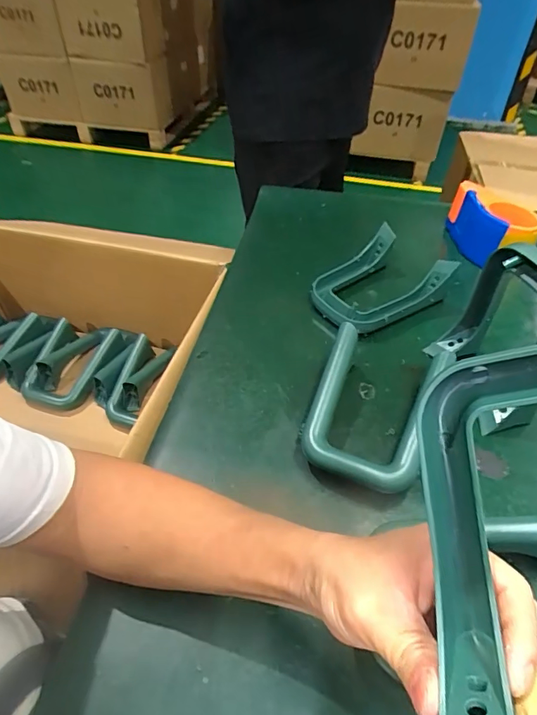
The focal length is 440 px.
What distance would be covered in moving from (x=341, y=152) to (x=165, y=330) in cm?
60.3

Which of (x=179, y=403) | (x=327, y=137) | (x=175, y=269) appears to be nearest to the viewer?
(x=179, y=403)

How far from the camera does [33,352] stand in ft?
2.47

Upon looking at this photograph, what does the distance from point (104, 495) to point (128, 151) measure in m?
2.44

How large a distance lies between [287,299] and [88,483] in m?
0.37

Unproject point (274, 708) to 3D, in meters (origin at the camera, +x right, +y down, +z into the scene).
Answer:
(0.004, 0.233, 0.295)

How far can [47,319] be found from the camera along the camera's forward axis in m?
0.81

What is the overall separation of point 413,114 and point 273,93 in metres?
1.73

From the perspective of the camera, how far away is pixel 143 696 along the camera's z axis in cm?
29.9

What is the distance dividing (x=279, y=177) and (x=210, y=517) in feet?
2.96

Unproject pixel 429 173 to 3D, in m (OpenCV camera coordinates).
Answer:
(0.852, -0.980, 2.357)

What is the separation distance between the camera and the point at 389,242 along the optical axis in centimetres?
62.4

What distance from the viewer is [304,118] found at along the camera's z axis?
887 mm

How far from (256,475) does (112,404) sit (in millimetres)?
353

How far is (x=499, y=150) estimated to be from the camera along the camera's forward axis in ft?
3.40

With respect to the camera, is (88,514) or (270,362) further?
(270,362)

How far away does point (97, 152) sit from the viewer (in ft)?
7.54

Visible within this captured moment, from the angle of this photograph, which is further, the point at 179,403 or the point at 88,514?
the point at 179,403

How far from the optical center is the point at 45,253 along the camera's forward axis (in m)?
0.70

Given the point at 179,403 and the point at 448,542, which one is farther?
the point at 179,403

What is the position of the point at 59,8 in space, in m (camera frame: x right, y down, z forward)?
(-1.000, -1.669, 2.123)

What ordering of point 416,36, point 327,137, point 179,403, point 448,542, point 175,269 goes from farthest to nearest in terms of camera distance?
point 416,36 → point 327,137 → point 175,269 → point 179,403 → point 448,542

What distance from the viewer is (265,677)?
306mm
